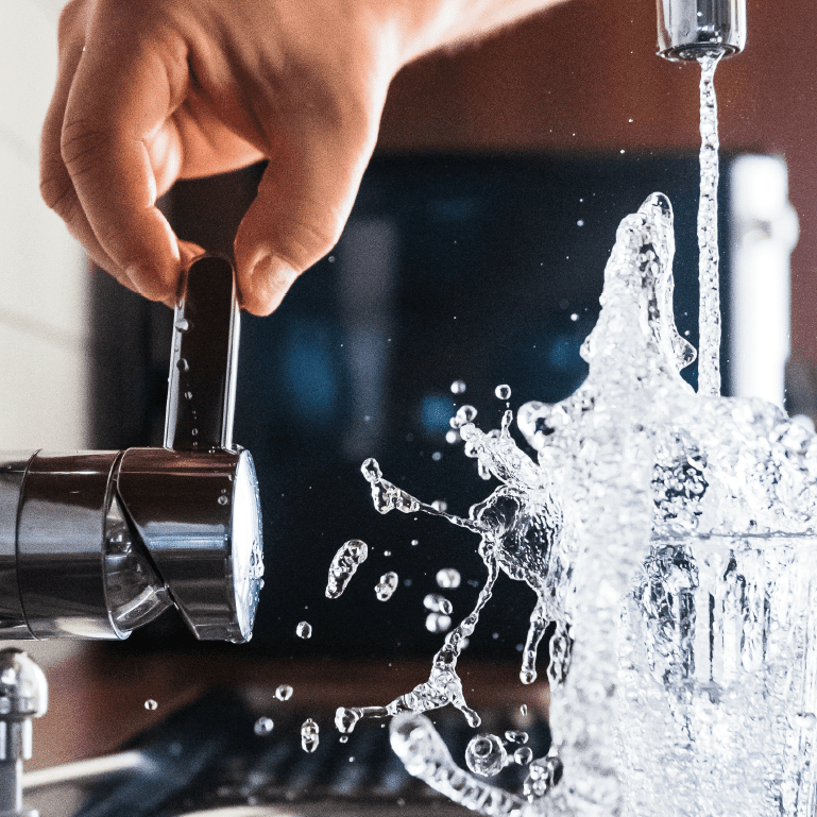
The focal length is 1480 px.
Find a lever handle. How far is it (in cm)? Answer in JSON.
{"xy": [203, 359], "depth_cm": 36.3}
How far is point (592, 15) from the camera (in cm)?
51.8
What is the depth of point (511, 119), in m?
0.53
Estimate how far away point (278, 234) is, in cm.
42.2
